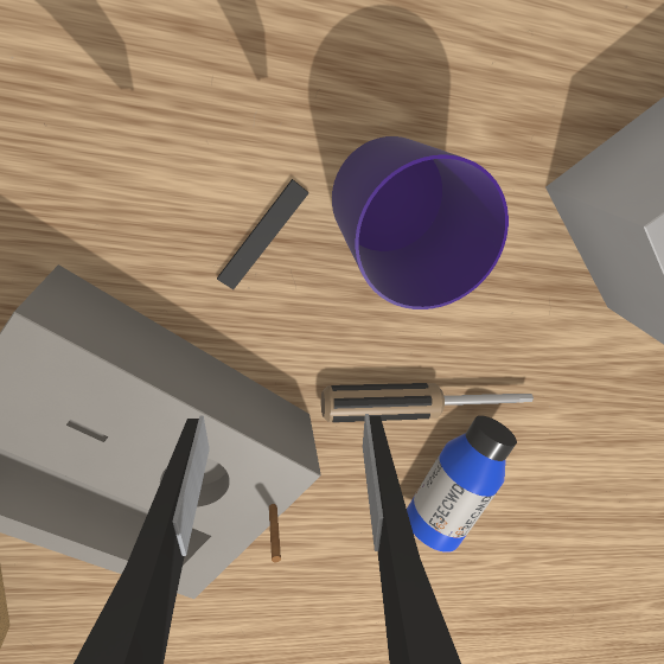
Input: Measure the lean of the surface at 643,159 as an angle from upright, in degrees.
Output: 0
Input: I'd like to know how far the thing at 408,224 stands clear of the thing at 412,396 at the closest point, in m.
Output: 0.083
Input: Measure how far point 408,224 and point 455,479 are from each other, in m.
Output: 0.169
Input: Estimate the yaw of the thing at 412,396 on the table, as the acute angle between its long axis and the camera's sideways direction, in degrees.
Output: 4
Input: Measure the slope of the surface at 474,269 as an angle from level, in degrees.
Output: 89
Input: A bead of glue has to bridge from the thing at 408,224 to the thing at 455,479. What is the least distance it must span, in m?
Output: 0.127
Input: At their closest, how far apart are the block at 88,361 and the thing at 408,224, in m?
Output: 0.103
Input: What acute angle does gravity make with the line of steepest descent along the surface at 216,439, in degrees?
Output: 90
